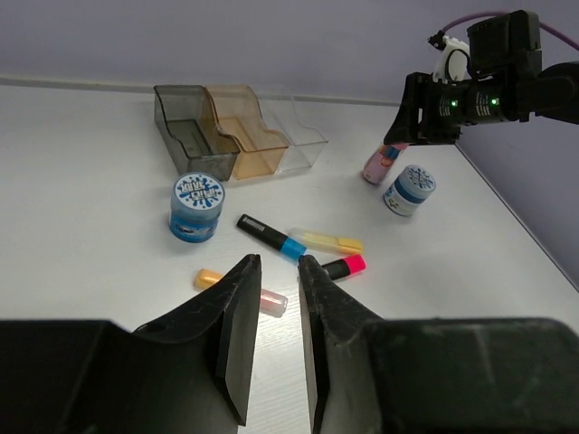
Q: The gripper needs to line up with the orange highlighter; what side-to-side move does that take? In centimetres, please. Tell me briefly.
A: Approximately 1.5 cm left.
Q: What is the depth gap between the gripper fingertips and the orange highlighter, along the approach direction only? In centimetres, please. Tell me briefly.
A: 11.8 cm or so.
